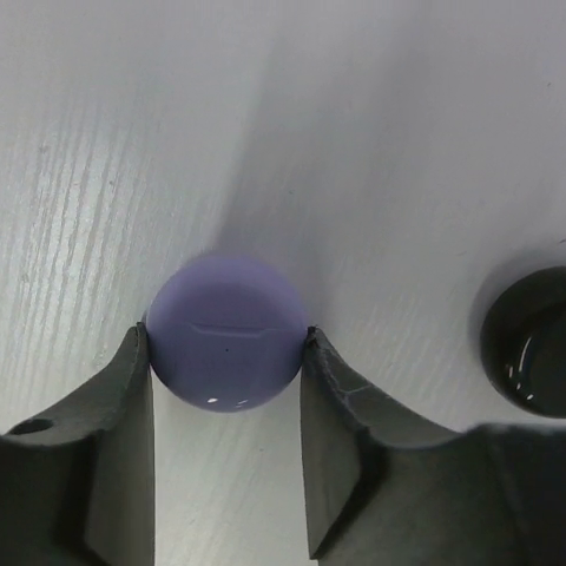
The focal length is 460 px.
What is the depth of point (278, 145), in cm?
13.7
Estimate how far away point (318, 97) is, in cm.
13.3
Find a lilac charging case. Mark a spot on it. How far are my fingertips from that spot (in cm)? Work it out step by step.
Where the fingertips would meet: at (234, 336), depth ≈ 14.9 cm
Lilac charging case: at (225, 321), depth ≈ 13.0 cm
Forward = object depth − fingertip depth = 13.0 − 14.9 = -1.9 cm
Right of the fingertips ≈ -0.2 cm
Down from the fingertips ≈ -0.7 cm
Straight-line distance = √(forward² + right² + down²) = √((-1.9)² + (-0.2)² + (-0.7)²) = 2.0 cm
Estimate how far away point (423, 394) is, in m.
0.159
